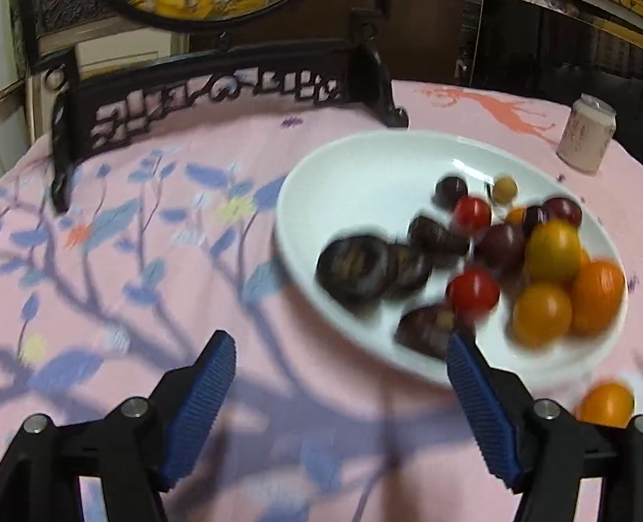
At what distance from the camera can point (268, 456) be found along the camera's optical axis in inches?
6.08

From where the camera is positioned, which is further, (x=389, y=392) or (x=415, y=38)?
(x=415, y=38)

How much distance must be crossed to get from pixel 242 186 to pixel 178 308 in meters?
0.129

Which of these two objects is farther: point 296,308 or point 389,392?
point 296,308

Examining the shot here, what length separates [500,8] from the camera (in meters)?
0.786

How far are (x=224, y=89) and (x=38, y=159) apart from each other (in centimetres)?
24.4

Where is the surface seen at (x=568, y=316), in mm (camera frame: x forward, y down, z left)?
(173, 33, -138)

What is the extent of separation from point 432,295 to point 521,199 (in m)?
0.153

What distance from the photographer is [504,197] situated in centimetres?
28.9

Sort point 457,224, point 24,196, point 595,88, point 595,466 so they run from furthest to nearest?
1. point 595,88
2. point 24,196
3. point 457,224
4. point 595,466

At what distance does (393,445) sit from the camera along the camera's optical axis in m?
0.161

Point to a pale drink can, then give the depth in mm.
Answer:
(586,134), 347 mm

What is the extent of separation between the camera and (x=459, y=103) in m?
0.492

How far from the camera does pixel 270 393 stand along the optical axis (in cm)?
17.8

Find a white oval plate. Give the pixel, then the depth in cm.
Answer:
(340, 170), 28.8 cm

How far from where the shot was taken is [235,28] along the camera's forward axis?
1.028 feet

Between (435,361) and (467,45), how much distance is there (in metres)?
1.134

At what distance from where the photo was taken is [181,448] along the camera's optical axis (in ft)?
0.243

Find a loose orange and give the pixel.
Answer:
(606, 403)

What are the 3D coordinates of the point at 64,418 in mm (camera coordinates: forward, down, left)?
(153, 88, 141)
